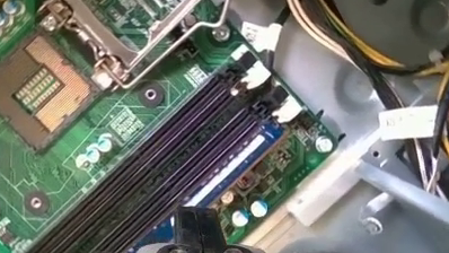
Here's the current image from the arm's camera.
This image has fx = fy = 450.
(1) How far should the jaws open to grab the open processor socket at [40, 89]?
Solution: Around 0.040 metres across.
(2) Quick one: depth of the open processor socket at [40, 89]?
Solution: Roughly 0.207 metres.
